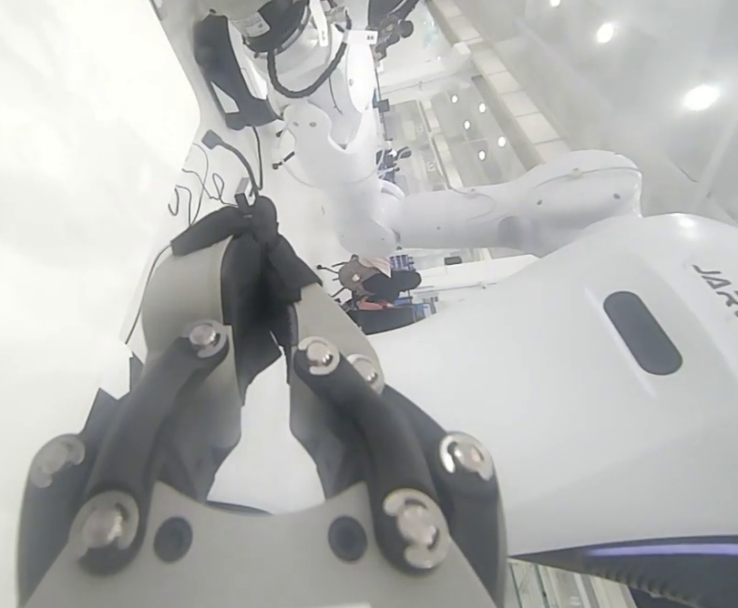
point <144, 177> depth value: 48.4 cm.
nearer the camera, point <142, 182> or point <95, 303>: Point <95, 303>.
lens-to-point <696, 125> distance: 449.9 cm.
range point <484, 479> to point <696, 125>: 559.6 cm.
